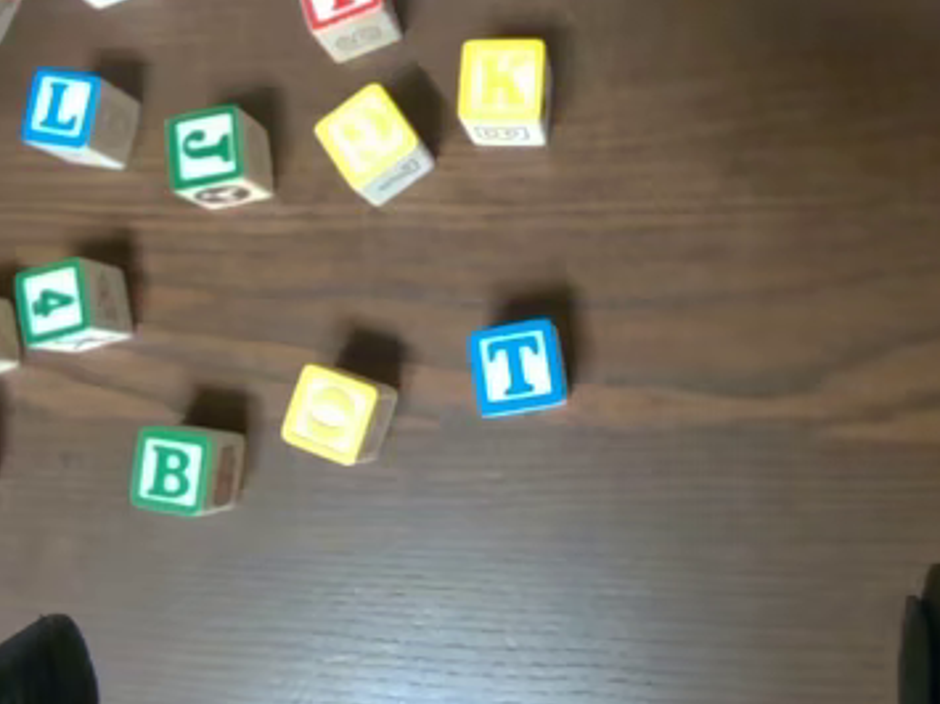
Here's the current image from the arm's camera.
Is this statement true or false: the yellow-faced cube at (501, 70) is not to the left of the yellow cube at (337, 419)?
A: false
B: true
=> B: true
If you cropped rows off the top of the photo one at a time, which of the yellow-faced cube at (501, 70) or the yellow cube at (337, 419) would disappear first?
A: the yellow-faced cube
B: the yellow cube
=> A: the yellow-faced cube
If the arm must approach the yellow cube at (337, 419) from the side without crossing over the yellow-faced cube at (501, 70) in the image, should it come from the right or left?
A: right
B: left
=> B: left
If the gripper moved a little to the left in this view, would it get closer to the yellow block at (366, 136)?
A: yes
B: no
=> A: yes
